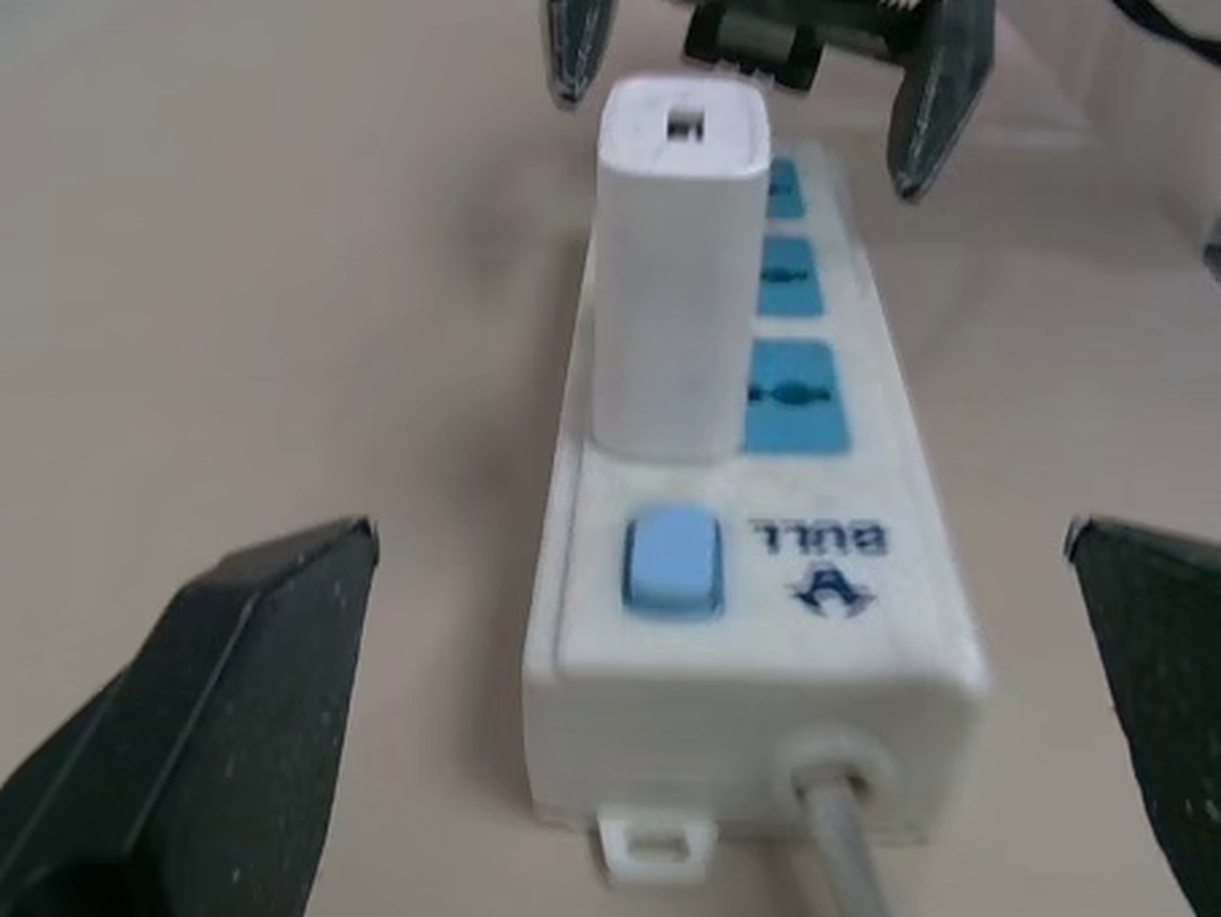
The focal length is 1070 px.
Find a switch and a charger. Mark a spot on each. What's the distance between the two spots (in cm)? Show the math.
Switch: pixel (673, 557), depth ≈ 13.7 cm
Charger: pixel (679, 262), depth ≈ 13.5 cm
Offset across the image ≈ 3.8 cm
Depth offset = 13.7 - 13.5 = 0.2 cm
Total distance = √(offset across the image² + depth offset²) = √(3.8² + 0.2²) = 3.8 cm
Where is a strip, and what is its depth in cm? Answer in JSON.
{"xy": [832, 641], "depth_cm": 13.1}
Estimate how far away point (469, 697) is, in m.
0.17
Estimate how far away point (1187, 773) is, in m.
0.08
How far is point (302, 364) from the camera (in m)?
0.24
